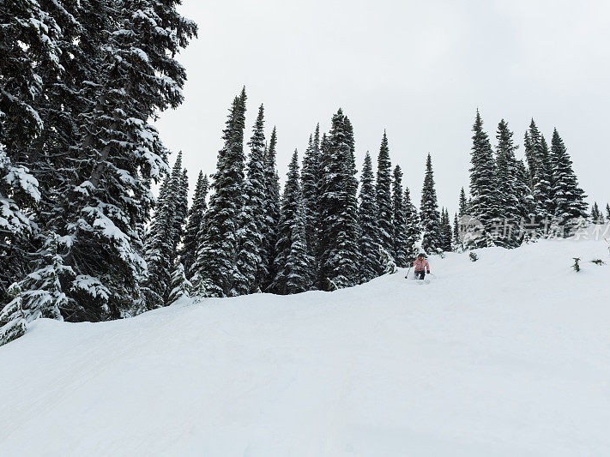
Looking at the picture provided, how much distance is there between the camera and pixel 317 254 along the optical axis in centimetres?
3362

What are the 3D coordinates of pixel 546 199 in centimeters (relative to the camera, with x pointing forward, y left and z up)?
(3944, -2764, 333)

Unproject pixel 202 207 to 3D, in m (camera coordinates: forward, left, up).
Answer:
(42.86, 12.82, 2.66)

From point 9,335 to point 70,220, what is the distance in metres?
4.33

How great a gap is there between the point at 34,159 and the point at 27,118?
3.92 metres

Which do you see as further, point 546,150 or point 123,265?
point 546,150

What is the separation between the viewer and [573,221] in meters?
34.0

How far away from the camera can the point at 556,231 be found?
27.5 metres

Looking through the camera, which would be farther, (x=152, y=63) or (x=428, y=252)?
(x=428, y=252)

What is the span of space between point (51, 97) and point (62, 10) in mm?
3281

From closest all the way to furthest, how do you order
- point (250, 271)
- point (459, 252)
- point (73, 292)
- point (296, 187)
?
point (73, 292), point (459, 252), point (250, 271), point (296, 187)

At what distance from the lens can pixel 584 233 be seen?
58.4ft

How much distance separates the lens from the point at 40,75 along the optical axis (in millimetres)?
12184

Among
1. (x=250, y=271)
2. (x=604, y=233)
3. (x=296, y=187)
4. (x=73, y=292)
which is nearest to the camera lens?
(x=73, y=292)

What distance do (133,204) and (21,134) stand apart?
11.3 ft

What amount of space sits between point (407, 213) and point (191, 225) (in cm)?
2896

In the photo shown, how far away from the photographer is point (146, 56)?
11.1 metres

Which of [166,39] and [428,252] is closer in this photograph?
[166,39]

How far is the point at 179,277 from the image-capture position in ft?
39.4

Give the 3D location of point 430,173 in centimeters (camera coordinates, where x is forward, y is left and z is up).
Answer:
(4676, -1702, 745)

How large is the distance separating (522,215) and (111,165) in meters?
44.1

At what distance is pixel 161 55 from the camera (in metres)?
12.3

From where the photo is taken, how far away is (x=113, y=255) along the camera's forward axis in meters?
10.9
